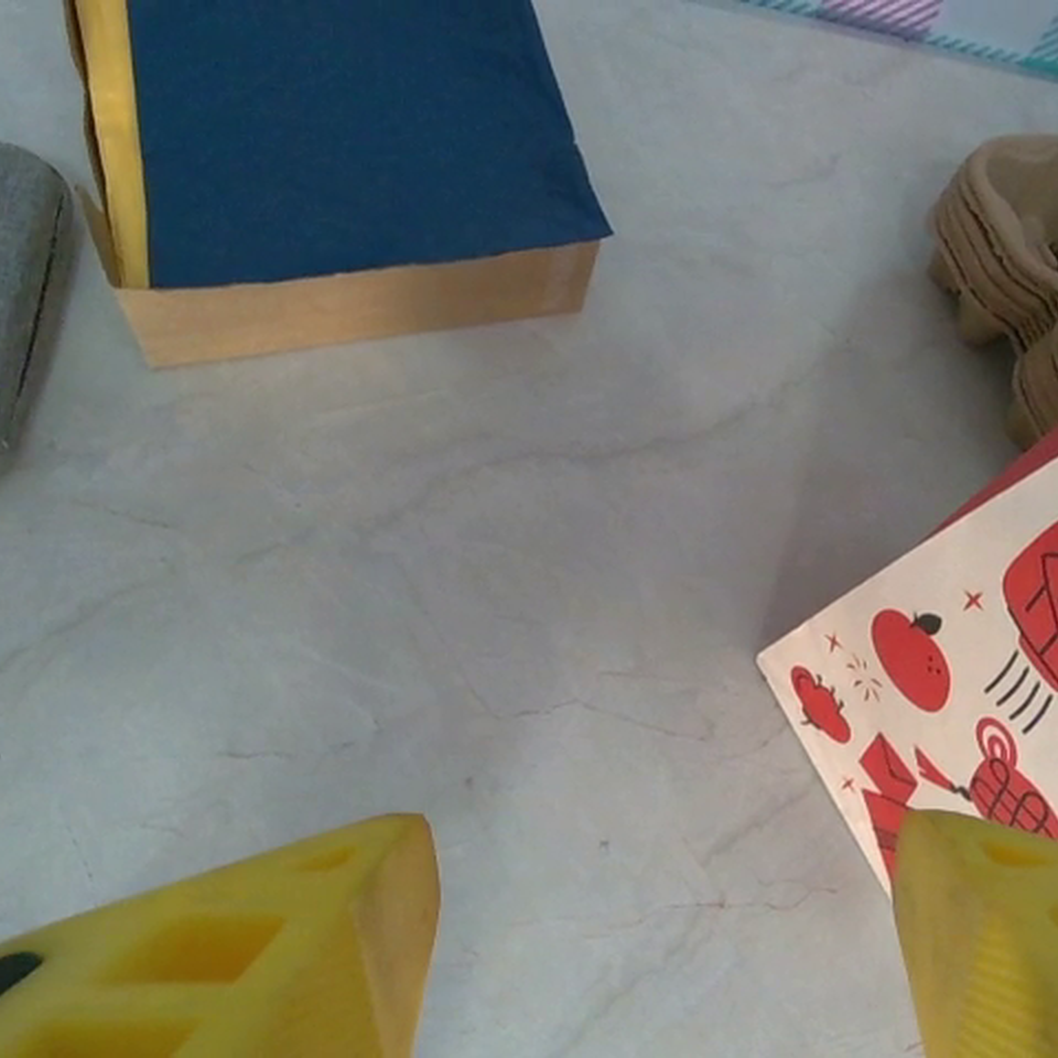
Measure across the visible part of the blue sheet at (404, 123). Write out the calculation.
Actual size ≈ 19.6 cm
Endpoints: (142, 146), (563, 110)
Size in the image = √((563 − 142)² + (146 − 110)²) = 423 px
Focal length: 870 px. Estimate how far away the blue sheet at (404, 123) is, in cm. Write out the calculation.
Depth = focal length × actual size / size in the image = 870 × 19.6 / 423 = 40.3 cm
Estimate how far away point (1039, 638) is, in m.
0.238
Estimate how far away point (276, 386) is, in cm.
39.4
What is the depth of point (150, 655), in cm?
33.7
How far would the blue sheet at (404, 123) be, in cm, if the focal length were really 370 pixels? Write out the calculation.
Depth = focal length × actual size / size in the image = 370 × 19.6 / 423 = 17.1 cm
